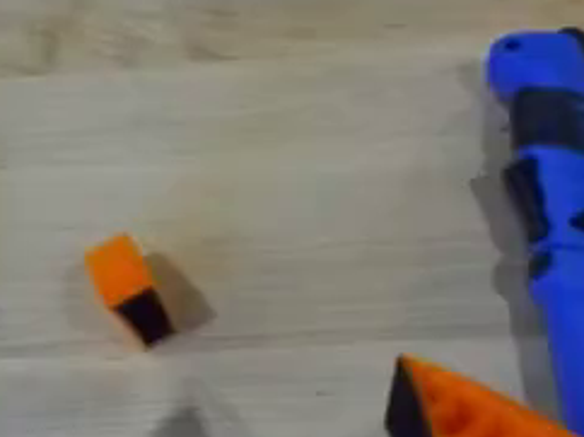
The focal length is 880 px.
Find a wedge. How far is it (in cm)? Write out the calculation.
Pixel: (131, 286)
Edges: (101, 306), (155, 279)
Size in pixels = √((155 - 101)² + (306 - 279)²) = 60 px
True size ≈ 2.2 cm
Depth = focal length · true size / size in pixels = 880 · 2.2 / 60 = 32.3 cm
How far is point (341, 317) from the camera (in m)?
0.388
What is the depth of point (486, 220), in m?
0.389
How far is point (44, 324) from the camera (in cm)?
40.2
